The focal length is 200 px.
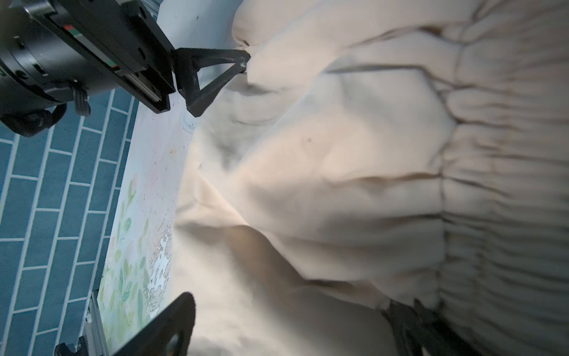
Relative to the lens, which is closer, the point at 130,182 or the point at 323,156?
the point at 323,156

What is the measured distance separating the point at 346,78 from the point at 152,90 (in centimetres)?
16.6

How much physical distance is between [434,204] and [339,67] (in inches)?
3.14

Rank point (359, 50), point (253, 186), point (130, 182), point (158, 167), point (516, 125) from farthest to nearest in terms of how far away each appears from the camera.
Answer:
point (130, 182)
point (158, 167)
point (253, 186)
point (359, 50)
point (516, 125)

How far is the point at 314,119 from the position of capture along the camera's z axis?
105 millimetres

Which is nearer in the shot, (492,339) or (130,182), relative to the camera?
(492,339)

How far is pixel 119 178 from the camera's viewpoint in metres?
0.531

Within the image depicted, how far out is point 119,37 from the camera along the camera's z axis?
0.129m

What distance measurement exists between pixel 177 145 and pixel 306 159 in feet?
0.878

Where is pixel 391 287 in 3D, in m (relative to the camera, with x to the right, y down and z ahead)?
(0.047, 0.044, 0.092)

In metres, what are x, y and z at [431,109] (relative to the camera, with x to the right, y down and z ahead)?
(0.058, -0.029, 0.081)

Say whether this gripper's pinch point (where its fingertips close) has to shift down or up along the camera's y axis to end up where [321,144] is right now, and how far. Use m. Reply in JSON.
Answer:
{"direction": "up", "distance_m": 0.070}

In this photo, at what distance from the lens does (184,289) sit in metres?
0.156

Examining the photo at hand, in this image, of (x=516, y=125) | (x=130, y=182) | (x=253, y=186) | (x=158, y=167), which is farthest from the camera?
(x=130, y=182)

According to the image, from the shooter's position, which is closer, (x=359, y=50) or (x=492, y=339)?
(x=492, y=339)

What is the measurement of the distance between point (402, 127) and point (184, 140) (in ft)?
0.947

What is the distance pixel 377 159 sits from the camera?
0.091 m

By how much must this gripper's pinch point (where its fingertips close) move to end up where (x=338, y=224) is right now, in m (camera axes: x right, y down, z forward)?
(0.027, -0.031, 0.010)

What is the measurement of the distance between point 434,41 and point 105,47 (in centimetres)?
18.5

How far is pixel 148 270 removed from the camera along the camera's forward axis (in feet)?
1.013

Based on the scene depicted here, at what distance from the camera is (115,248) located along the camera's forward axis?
0.448m

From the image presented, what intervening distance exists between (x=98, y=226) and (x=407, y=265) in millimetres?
695

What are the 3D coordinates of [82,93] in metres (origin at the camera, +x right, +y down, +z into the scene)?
(-0.172, -0.072, 0.167)

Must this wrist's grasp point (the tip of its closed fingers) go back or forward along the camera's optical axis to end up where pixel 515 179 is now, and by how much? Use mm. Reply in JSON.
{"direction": "back", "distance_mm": 26}

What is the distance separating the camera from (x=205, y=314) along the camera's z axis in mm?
137

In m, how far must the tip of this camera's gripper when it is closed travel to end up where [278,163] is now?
0.069

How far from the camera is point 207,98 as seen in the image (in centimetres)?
19.6
